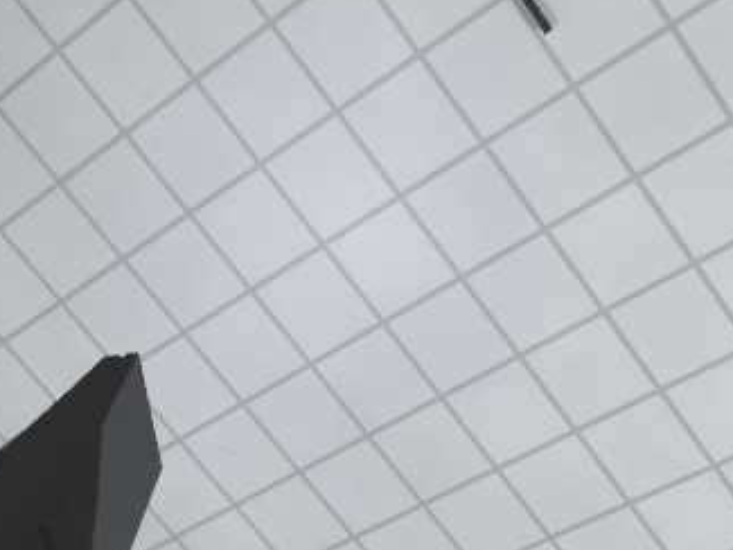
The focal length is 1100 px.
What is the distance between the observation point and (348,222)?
444mm

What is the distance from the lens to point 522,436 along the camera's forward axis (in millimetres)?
466

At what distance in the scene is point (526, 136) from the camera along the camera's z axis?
0.41m

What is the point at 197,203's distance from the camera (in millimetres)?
461

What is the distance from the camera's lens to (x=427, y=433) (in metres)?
0.48
